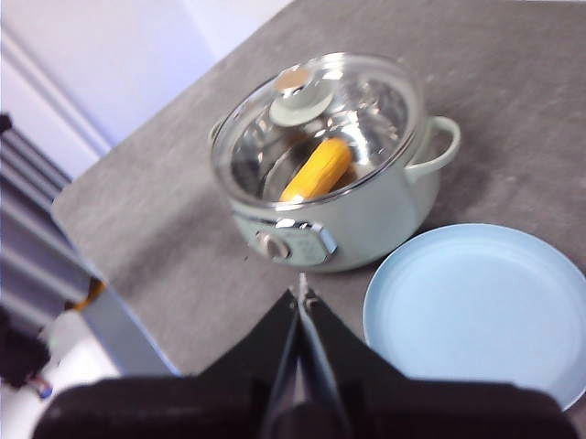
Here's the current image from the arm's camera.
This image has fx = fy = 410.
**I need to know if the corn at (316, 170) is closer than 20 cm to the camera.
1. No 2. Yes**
1

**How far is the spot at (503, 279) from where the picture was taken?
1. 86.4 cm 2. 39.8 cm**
2

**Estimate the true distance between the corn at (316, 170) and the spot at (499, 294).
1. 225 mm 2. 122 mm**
1

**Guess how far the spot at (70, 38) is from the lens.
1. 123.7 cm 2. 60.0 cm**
1

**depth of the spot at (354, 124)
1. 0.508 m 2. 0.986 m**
1

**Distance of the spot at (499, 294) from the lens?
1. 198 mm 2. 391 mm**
2

